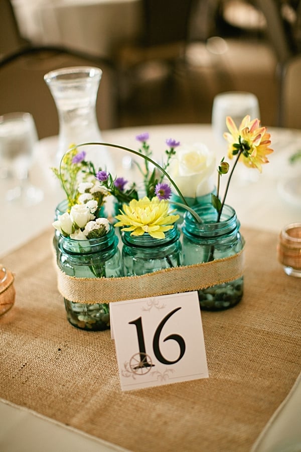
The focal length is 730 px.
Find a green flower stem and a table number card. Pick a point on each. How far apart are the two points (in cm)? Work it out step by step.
Green flower stem: at (145, 158), depth ≈ 90.9 cm
Table number card: at (159, 340), depth ≈ 88.3 cm
Difference across the image ≈ 22.3 cm
Depth difference = 90.9 - 88.3 = 2.6 cm
Total distance = √(difference across the image² + depth difference²) = √(22.3² + 2.6²) = 22.5 cm
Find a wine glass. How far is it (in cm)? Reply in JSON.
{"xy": [237, 114], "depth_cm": 134.8}
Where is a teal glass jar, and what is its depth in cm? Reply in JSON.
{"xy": [212, 250], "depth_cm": 94.8}
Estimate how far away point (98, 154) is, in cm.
122.2
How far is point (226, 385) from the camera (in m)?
0.866
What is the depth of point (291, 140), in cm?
153.3
